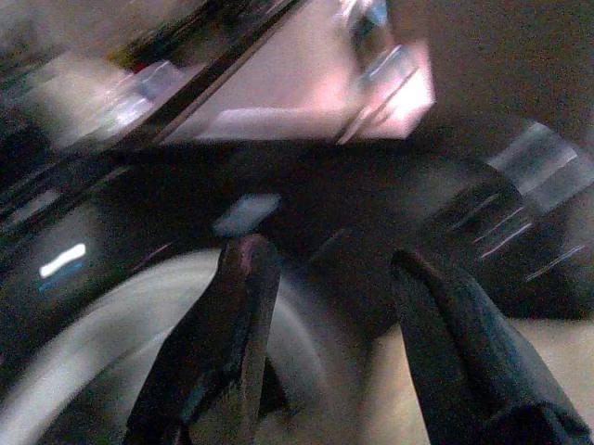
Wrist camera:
I want to know how far the spot at pixel (x=456, y=298) is from the spot at pixel (x=483, y=296). Answer in centimeters. Reply in plain English.
0.6 cm
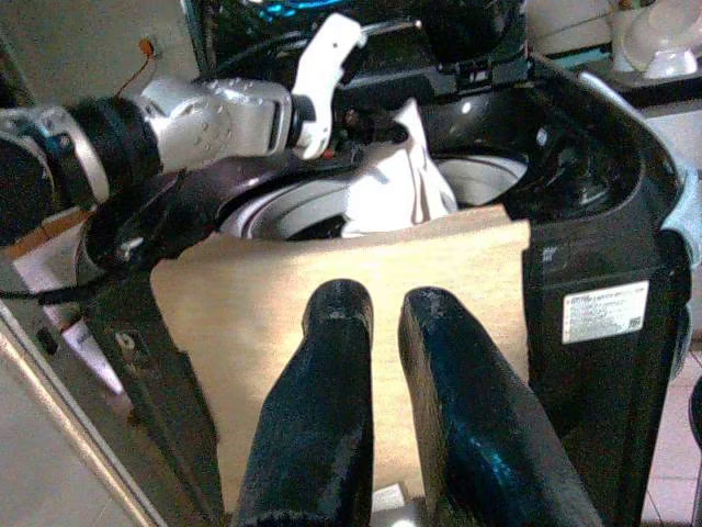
I want to know how far the spot at pixel (x=20, y=122) is from the spot at pixel (x=446, y=147). Answer in centimeters. Reply in plain English.
54.1 cm
